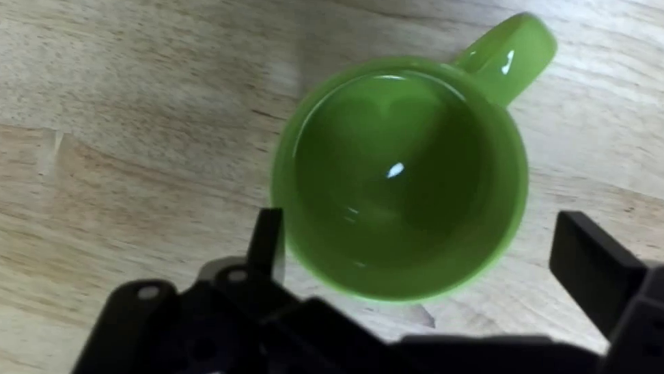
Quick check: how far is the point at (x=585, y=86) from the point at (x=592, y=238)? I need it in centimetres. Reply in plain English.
distance from the point at (x=585, y=86) to the point at (x=592, y=238) is roughly 13.8 cm

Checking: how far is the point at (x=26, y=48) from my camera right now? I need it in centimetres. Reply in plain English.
The point at (x=26, y=48) sits 25.8 cm from the camera.

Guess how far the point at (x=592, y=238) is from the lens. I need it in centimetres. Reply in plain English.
Relative to the camera, the point at (x=592, y=238) sits at a depth of 13.8 cm.

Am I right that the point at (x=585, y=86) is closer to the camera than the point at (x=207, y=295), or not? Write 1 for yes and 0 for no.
0

